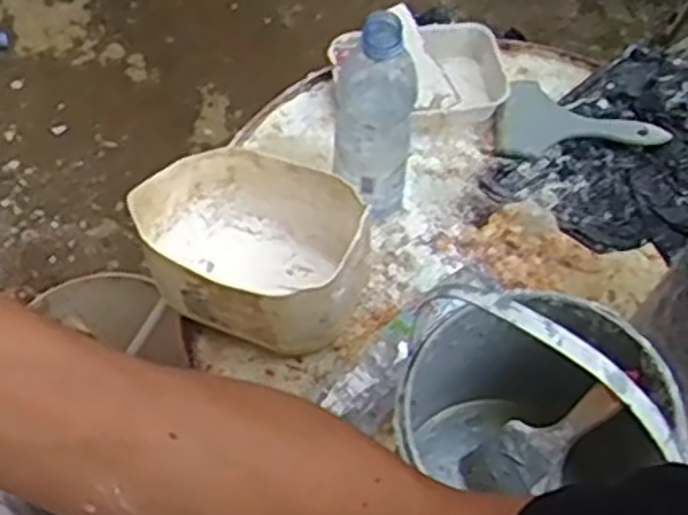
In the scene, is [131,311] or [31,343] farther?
[131,311]

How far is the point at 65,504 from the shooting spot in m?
0.32

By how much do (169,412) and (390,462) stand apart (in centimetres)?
9.8

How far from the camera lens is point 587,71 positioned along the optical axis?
1002 mm

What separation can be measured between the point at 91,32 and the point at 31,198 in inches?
20.85

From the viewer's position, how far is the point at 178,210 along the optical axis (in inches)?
32.31

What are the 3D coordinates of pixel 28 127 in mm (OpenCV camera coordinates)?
(-753, -310, 2177)

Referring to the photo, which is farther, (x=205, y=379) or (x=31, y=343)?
(x=205, y=379)

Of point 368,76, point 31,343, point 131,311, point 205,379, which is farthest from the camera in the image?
point 131,311

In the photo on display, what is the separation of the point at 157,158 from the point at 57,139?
24.5cm

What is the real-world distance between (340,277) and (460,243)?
20.4 centimetres

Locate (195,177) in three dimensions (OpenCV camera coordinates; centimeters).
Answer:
(-13.4, -7.2, 82.2)

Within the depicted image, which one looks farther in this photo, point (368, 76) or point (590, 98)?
point (590, 98)

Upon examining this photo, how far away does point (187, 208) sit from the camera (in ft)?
2.77

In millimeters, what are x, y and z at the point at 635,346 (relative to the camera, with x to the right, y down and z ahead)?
(197, 60, 598)

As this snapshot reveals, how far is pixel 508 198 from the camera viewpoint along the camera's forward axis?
895 mm

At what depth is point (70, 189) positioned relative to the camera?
6.817 ft

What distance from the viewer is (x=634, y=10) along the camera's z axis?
2.48m

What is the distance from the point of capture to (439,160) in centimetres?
91.6

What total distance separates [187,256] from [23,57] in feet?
5.56

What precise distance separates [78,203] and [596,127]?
141.4 cm

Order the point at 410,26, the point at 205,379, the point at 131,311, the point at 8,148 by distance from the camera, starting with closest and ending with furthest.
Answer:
the point at 205,379 < the point at 410,26 < the point at 131,311 < the point at 8,148

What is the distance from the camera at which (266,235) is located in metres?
0.86
